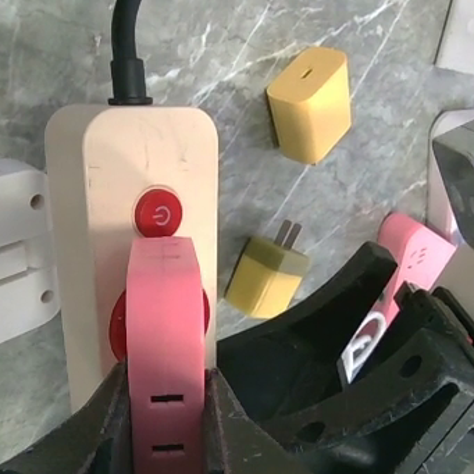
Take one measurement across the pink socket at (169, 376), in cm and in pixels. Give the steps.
True size ≈ 1.7 cm
Endpoints: (128, 376), (203, 376)
Size in the image = 203 - 128 = 75 px
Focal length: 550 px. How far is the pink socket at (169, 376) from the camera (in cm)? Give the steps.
Depth = focal length * true size / size in the image = 550 * 1.7 / 75 = 12.5 cm
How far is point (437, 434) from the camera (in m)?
0.14
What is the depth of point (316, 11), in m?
0.28
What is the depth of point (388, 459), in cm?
15.1
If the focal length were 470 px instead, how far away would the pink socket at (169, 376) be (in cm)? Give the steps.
Depth = focal length * true size / size in the image = 470 * 1.7 / 75 = 10.7 cm
